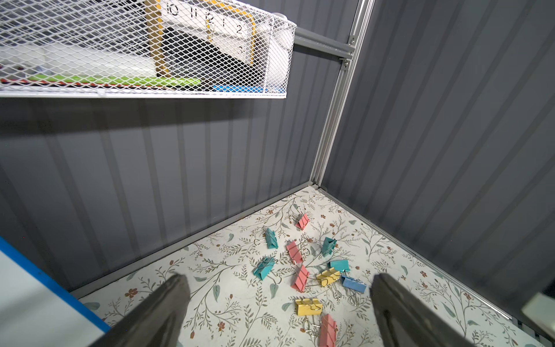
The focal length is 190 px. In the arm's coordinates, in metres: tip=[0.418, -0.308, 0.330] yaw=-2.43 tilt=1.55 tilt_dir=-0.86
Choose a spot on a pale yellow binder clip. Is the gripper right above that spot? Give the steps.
Pale yellow binder clip: at (309, 306)
Going straight down, the gripper lands: below the image
Error right in the image ≈ 0.094 m
Error up in the image ≈ 0.162 m
Image right, in the arm's axes = (cos(yaw), sin(yaw)) = (cos(-2.43), sin(-2.43)) = (-0.757, -0.653)
Image up, in the arm's axes = (-sin(yaw), cos(yaw)) = (0.653, -0.757)
Move = error right * image right + error up * image up = 0.094 * (-0.757, -0.653) + 0.162 * (0.653, -0.757) = (0.035, -0.184) m
Target = tip + move = (0.418, -0.308) + (0.035, -0.184) = (0.453, -0.492) m
Distance to move = sqrt(0.035^2 + (-0.184)^2) = 0.187 m
Lined up (within 0.02 m)? 0.187 >= 0.02, so no
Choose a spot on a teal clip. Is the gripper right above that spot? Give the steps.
Teal clip: at (328, 245)
Going straight down, the gripper lands: below the image
Error right in the image ≈ 0.155 m
Error up in the image ≈ 0.289 m
Image right, in the arm's axes = (cos(yaw), sin(yaw)) = (cos(-2.43), sin(-2.43)) = (-0.757, -0.653)
Image up, in the arm's axes = (-sin(yaw), cos(yaw)) = (0.653, -0.757)
Move = error right * image right + error up * image up = 0.155 * (-0.757, -0.653) + 0.289 * (0.653, -0.757) = (0.071, -0.320) m
Target = tip + move = (0.418, -0.308) + (0.071, -0.320) = (0.489, -0.628) m
Distance to move = sqrt(0.071^2 + (-0.320)^2) = 0.328 m
Lined up (within 0.02 m)? 0.328 >= 0.02, so no
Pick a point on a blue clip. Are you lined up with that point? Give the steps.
Blue clip: at (266, 264)
Going straight down, the gripper lands: below the image
Error right in the image ≈ 0.006 m
Error up in the image ≈ 0.238 m
Image right, in the arm's axes = (cos(yaw), sin(yaw)) = (cos(-2.43), sin(-2.43)) = (-0.757, -0.653)
Image up, in the arm's axes = (-sin(yaw), cos(yaw)) = (0.653, -0.757)
Move = error right * image right + error up * image up = 0.006 * (-0.757, -0.653) + 0.238 * (0.653, -0.757) = (0.151, -0.184) m
Target = tip + move = (0.418, -0.308) + (0.151, -0.184) = (0.569, -0.492) m
Distance to move = sqrt(0.151^2 + (-0.184)^2) = 0.238 m
Lined up (within 0.02 m)? 0.238 >= 0.02, so no
